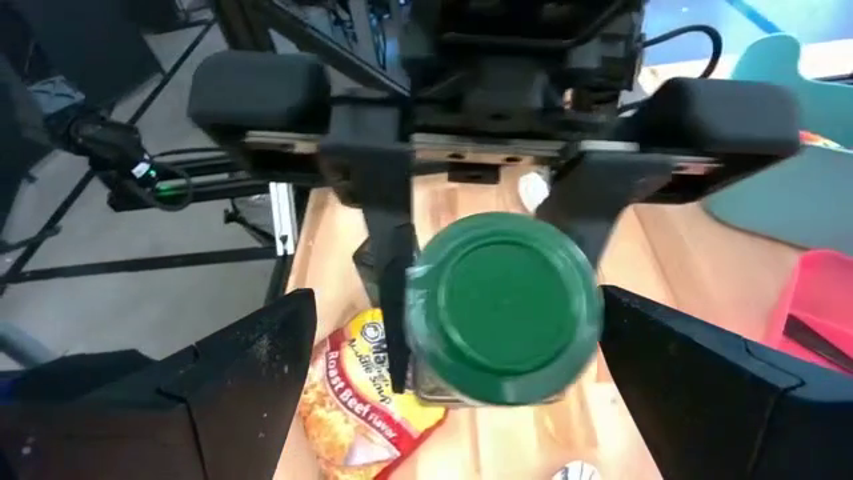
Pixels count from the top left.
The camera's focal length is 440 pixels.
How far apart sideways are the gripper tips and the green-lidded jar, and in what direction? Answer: 0.007 m to the right
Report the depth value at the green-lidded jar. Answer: 0.097 m
